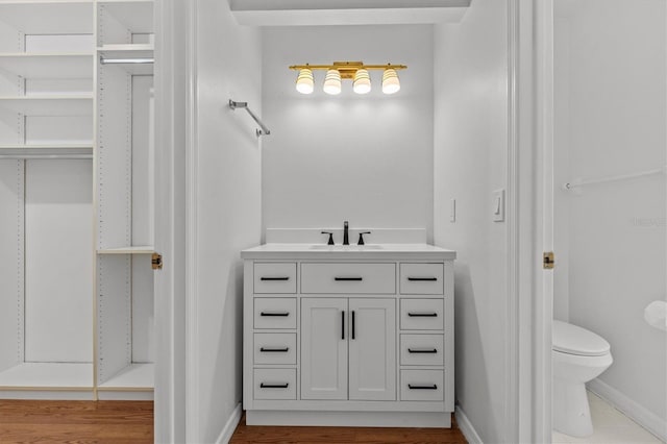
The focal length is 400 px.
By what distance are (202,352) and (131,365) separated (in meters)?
1.22

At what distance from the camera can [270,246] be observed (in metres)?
2.45

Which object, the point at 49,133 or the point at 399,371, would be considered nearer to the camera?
the point at 399,371

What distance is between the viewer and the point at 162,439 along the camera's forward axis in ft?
4.51

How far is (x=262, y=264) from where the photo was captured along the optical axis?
1983mm

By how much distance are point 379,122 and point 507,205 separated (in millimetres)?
1440

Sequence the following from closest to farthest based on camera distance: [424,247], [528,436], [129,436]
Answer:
1. [528,436]
2. [129,436]
3. [424,247]

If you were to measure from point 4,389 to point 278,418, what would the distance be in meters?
1.55

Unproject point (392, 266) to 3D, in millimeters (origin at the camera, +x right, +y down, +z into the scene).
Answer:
(290, 218, 1963)

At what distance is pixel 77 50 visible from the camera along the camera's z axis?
2498 mm

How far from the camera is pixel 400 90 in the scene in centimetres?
265

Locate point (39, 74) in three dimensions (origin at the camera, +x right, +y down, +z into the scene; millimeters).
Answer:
(-1763, -883, 2391)

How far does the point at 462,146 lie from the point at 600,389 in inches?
65.0

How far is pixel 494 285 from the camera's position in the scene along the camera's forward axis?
5.08 feet

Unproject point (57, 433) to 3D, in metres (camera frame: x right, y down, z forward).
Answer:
(-1.31, 1.00, 1.90)

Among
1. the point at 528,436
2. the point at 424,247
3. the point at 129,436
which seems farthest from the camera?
the point at 424,247

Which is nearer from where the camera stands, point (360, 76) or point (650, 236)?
point (650, 236)

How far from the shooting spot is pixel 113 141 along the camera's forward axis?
2283 millimetres

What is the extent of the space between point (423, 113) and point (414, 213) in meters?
0.67

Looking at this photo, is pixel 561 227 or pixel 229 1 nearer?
pixel 229 1

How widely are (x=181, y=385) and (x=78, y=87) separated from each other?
2.03m

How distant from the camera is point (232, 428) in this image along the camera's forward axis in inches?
75.6

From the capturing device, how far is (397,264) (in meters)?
1.96
